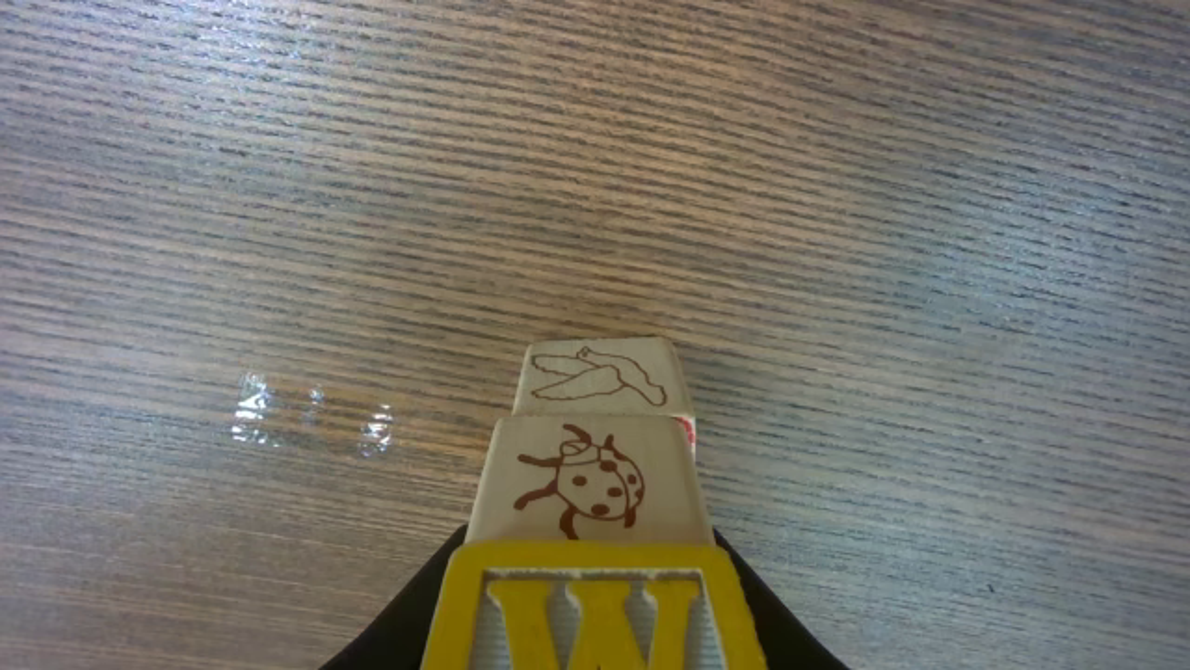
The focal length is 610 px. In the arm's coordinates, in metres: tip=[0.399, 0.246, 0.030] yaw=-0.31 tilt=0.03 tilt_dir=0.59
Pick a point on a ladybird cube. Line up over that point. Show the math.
Ladybird cube: pixel (594, 494)
Going straight down, the gripper lands at: (586, 422)
Error right in the image ≈ 0.001 m
Error up in the image ≈ 0.021 m (as if seen from straight overhead; perspective puts the point's pixel below the landing spot)
Image right, in the arm's axes = (cos(yaw), sin(yaw)) = (cos(-0.31), sin(-0.31)) = (0.952, -0.305)
Image up, in the arm's axes = (-sin(yaw), cos(yaw)) = (0.305, 0.952)
Move = error right × image right + error up × image up = 0.001 × (0.952, -0.305) + 0.021 × (0.305, 0.952) = (0.007, 0.020) m
New position = tip + move = (0.399, 0.246) + (0.007, 0.020) = (0.406, 0.266) m
Distance to move = √(0.007² + 0.020²) = 0.021 m
Already lined up (within 0.02 m)? 0.021 ≥ 0.02, so no
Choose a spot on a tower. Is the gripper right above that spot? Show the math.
Tower: pixel (595, 447)
Going straight down, the gripper lands at: (586, 422)
Error right in the image ≈ 0.001 m
Error up in the image ≈ 0.022 m (as if seen from straight overhead; perspective puts the point's pixel below the landing spot)
Image right, in the arm's axes = (cos(yaw), sin(yaw)) = (cos(-0.31), sin(-0.31)) = (0.952, -0.305)
Image up, in the arm's axes = (-sin(yaw), cos(yaw)) = (0.305, 0.952)
Move = error right × image right + error up × image up = 0.001 × (0.952, -0.305) + 0.022 × (0.305, 0.952) = (0.008, 0.021) m
New position = tip + move = (0.399, 0.246) + (0.008, 0.021) = (0.407, 0.267) m
Distance to move = √(0.008² + 0.021²) = 0.022 m
Lined up (within 0.02 m)? 0.022 ≥ 0.02, so no
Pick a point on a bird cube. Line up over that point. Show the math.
Bird cube: pixel (599, 375)
Going straight down, the gripper lands at: (586, 422)
Error right in the image ≈ 0.003 m
Error up in the image ≈ 0.021 m
Image right, in the arm's axes = (cos(yaw), sin(yaw)) = (cos(-0.31), sin(-0.31)) = (0.952, -0.305)
Image up, in the arm's axes = (-sin(yaw), cos(yaw)) = (0.305, 0.952)
Move = error right × image right + error up × image up = 0.003 × (0.952, -0.305) + 0.021 × (0.305, 0.952) = (0.009, 0.019) m
New position = tip + move = (0.399, 0.246) + (0.009, 0.019) = (0.408, 0.265) m
Distance to move = √(0.009² + 0.019²) = 0.021 m
Already lined up (within 0.02 m)? 0.021 ≥ 0.02, so no
